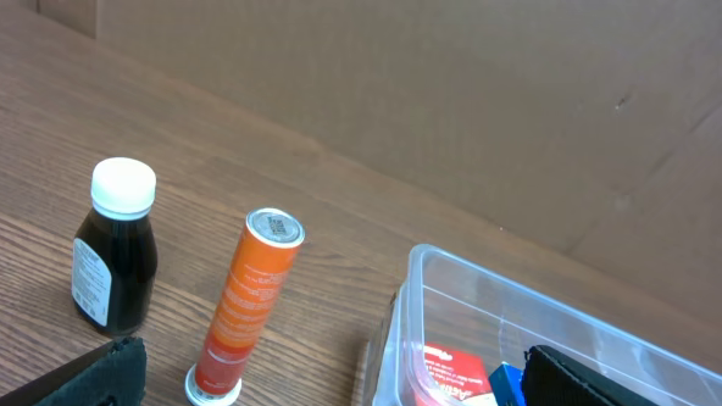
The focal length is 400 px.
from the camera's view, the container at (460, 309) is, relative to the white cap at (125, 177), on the right.
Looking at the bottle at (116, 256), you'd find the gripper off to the right in this shot.
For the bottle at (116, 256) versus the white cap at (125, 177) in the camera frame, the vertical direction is down.
